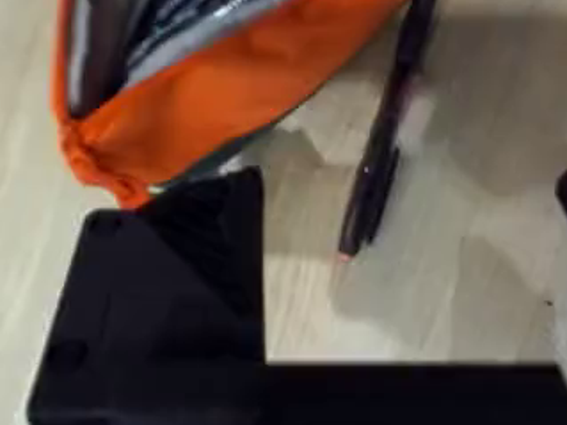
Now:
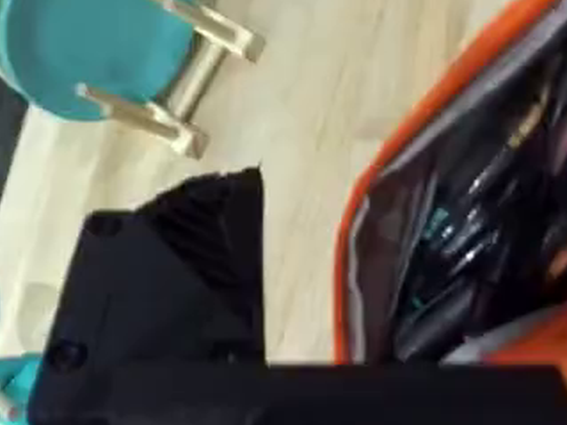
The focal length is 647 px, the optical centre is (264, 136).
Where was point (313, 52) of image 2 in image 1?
out of view
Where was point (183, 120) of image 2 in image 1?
out of view
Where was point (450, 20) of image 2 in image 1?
out of view
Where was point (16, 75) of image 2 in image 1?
out of view
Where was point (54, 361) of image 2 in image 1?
on the gripper
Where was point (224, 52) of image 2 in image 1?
out of view
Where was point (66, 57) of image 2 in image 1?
out of view
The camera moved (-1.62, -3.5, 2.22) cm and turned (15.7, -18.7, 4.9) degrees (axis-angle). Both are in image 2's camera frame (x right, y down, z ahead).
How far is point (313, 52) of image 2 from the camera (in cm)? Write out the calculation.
In image 1: out of view, so can't triangulate
Depth by eye ≈ 36.8 cm
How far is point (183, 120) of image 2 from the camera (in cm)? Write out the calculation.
In image 1: out of view, so can't triangulate
Depth by eye ≈ 40.0 cm
